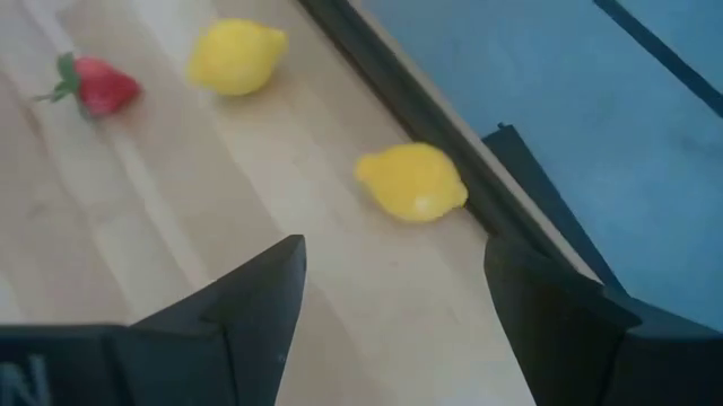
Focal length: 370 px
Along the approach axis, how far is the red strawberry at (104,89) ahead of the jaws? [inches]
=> approximately 5.3 inches
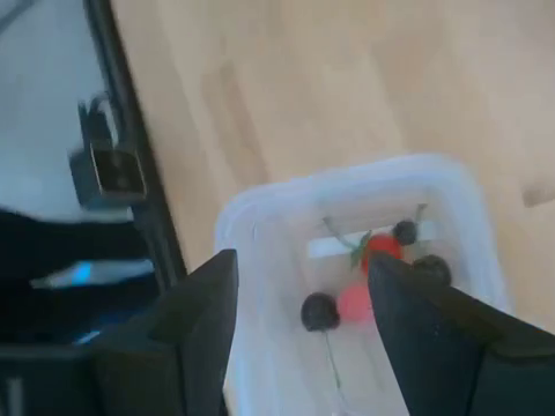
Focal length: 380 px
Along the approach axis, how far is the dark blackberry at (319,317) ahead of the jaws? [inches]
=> approximately 4.0 inches
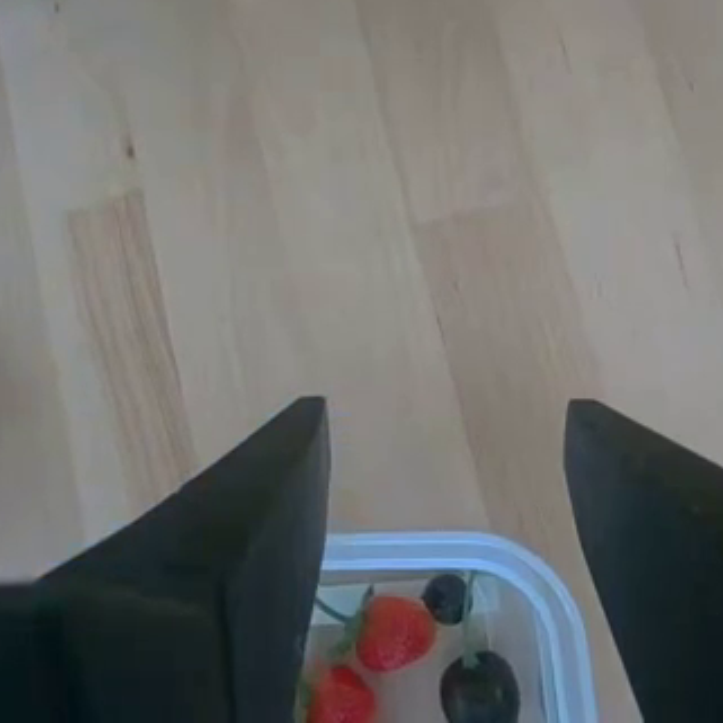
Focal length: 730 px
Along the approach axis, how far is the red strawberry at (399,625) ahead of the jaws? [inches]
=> approximately 3.3 inches
